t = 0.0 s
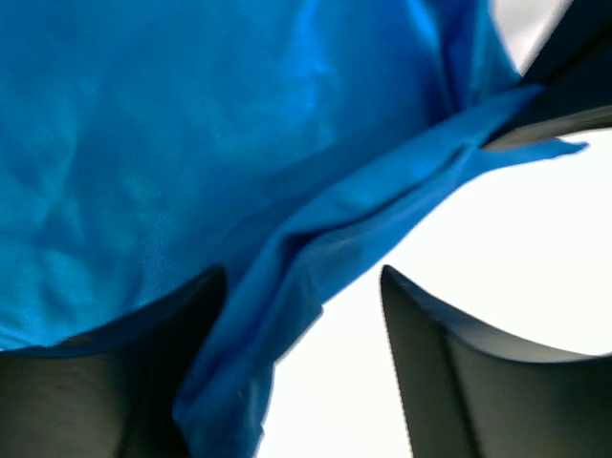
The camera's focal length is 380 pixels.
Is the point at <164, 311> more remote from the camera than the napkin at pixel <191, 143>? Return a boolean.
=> false
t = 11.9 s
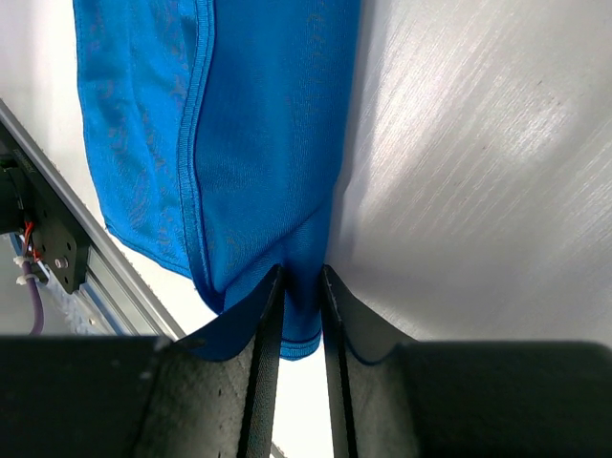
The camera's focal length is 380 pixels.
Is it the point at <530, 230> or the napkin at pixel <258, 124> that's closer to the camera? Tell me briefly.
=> The point at <530, 230> is closer to the camera.
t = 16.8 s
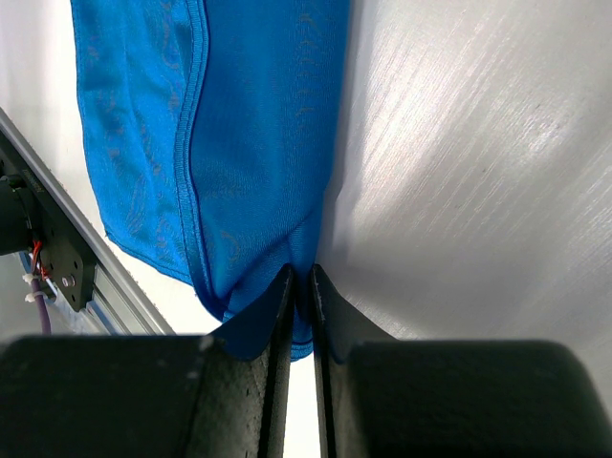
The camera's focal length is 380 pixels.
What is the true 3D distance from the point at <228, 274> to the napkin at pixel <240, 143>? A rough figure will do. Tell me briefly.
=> That's roughly 56 millimeters.
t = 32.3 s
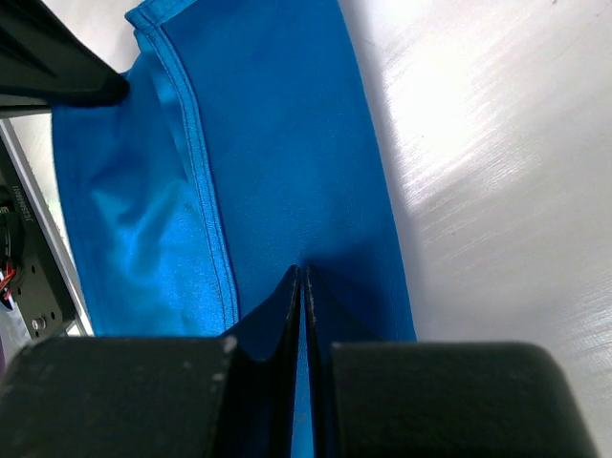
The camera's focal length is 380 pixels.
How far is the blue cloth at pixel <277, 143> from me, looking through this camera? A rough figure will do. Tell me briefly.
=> The depth is 146 millimeters.
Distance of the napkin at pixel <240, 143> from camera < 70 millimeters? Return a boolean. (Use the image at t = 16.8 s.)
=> false
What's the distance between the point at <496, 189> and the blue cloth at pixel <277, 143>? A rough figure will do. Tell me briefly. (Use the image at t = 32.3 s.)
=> Estimated: 79 millimeters.
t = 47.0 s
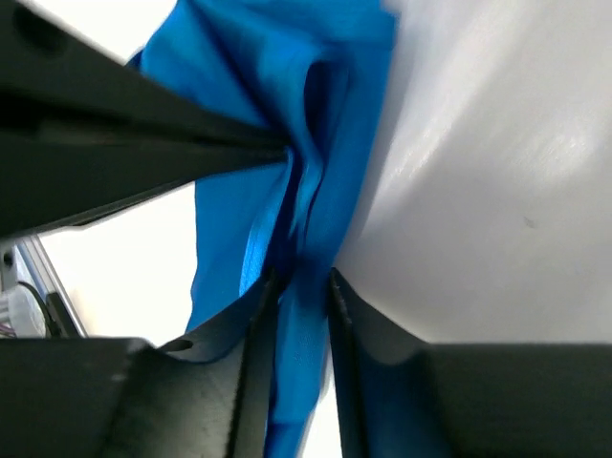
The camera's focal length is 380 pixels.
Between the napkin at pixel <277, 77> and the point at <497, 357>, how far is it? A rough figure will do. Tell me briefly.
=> They're about 104 millimeters apart.
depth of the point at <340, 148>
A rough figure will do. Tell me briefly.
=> Maybe 122 millimeters.
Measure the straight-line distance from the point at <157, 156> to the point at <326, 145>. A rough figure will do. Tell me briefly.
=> Somewhere around 55 millimeters.
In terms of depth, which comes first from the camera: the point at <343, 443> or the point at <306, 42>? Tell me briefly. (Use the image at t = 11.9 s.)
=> The point at <343, 443> is the nearer one.
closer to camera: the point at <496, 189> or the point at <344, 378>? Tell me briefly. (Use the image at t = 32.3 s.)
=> The point at <344, 378>.
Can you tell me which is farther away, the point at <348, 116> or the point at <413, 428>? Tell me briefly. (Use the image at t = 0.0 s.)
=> The point at <348, 116> is further away.
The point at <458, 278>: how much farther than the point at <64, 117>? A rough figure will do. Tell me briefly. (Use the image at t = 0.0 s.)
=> I'd say 121 millimeters.
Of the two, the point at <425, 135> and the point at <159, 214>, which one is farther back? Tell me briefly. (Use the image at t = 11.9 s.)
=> I'd go with the point at <159, 214>.
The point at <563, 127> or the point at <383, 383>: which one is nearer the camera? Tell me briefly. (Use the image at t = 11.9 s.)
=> The nearer one is the point at <383, 383>.
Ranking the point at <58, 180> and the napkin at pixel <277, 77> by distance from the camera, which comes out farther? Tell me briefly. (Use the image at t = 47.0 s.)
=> That would be the napkin at pixel <277, 77>.
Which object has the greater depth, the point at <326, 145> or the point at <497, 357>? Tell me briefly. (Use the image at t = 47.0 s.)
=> The farther one is the point at <326, 145>.
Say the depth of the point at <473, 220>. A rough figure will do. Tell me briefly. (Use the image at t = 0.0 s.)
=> That's 235 millimeters.
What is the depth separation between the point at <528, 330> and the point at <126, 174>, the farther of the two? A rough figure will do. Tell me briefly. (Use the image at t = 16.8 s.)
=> About 96 millimeters.
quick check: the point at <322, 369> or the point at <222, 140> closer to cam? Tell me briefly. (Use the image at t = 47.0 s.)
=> The point at <222, 140> is closer to the camera.
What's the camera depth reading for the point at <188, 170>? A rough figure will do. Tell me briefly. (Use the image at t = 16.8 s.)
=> 150 millimeters or so.
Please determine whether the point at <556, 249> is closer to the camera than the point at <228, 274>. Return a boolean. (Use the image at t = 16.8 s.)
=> true
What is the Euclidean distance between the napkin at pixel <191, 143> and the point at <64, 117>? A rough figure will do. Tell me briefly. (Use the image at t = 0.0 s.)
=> Close to 41 millimeters.
